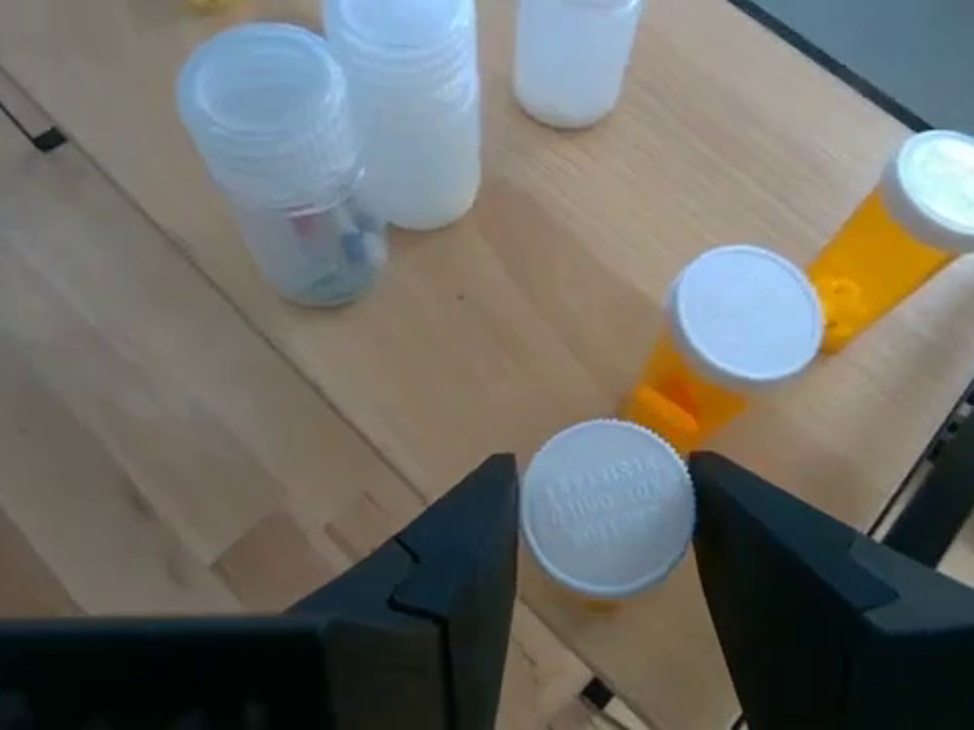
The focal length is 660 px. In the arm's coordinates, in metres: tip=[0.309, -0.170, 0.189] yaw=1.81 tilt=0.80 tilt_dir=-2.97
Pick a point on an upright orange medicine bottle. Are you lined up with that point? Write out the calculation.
Upright orange medicine bottle: at (603, 514)
Where the gripper would land if lowered straight down: (614, 476)
Error right in the image ≈ -0.003 m
Error up in the image ≈ -0.009 m
Image right, in the arm's axes = (cos(yaw), sin(yaw)) = (cos(1.81), sin(1.81)) = (-0.237, 0.972)
Image up, in the arm's axes = (-sin(yaw), cos(yaw)) = (-0.972, -0.237)
Move = error right × image right + error up × image up = -0.003 × (-0.237, 0.972) + (-0.009) × (-0.972, -0.237) = (0.009, -0.001) m
Goal = tip + move = (0.309, -0.170) + (0.009, -0.001) = (0.318, -0.171) m
Length of the move = √(0.009² + (-0.001)²) = 0.009 m
Lined up (within 0.02 m)? 0.009 < 0.02, so yes
